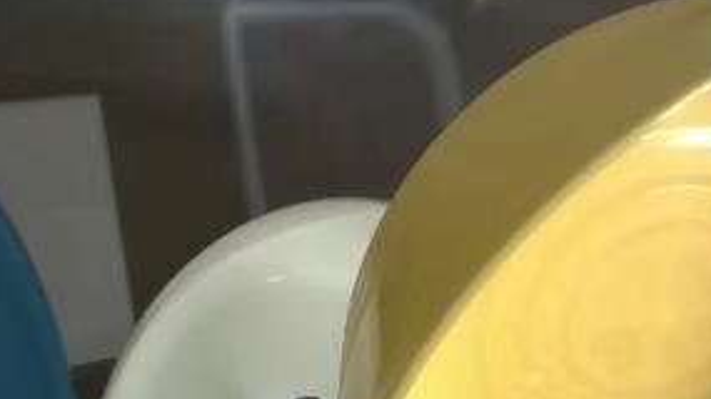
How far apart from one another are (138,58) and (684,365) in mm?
166

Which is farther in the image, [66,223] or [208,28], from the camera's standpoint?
[208,28]

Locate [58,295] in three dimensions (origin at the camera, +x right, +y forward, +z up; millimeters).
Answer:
(-78, 213, -25)

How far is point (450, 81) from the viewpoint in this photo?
0.28 meters

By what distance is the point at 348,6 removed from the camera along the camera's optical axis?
0.861 ft

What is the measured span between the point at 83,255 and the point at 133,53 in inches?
2.34

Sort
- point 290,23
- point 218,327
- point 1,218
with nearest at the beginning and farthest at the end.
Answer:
point 1,218, point 218,327, point 290,23

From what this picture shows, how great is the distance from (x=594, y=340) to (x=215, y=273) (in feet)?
0.33

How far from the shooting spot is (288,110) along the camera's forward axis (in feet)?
0.82

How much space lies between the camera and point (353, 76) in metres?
0.26

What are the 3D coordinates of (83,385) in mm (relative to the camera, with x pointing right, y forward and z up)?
(-71, 213, -48)

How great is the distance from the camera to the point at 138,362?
7.51 inches

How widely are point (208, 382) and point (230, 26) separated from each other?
0.351 feet

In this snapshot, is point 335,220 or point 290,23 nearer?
point 335,220

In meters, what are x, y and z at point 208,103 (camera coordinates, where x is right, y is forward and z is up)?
(-0.044, 0.239, 0.029)

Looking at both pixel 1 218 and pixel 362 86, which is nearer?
pixel 1 218

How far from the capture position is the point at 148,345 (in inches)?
7.59

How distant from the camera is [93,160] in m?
0.22

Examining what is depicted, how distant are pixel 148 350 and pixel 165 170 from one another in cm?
5.8

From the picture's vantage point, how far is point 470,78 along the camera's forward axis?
0.28 meters

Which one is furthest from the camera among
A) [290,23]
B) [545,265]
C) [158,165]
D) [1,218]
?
[290,23]

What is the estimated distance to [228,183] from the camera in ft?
0.78
